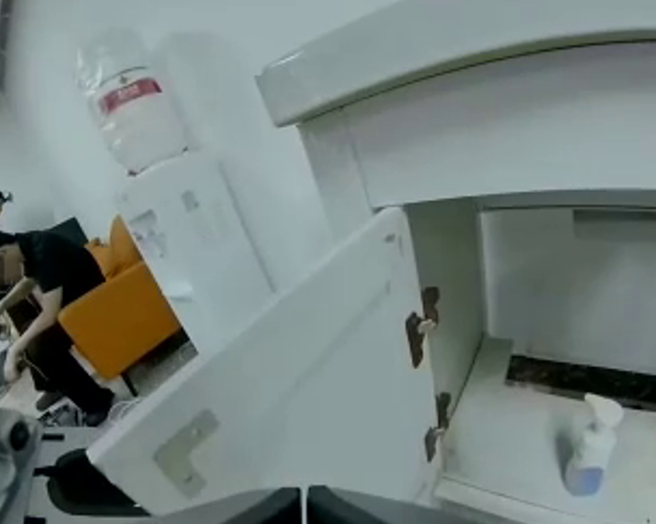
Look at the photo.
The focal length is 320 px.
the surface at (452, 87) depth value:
8.5 inches
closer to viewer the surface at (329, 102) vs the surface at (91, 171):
The surface at (329, 102)
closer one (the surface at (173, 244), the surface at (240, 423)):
The surface at (240, 423)
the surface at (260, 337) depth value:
7.1 inches
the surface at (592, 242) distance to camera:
23.6 inches
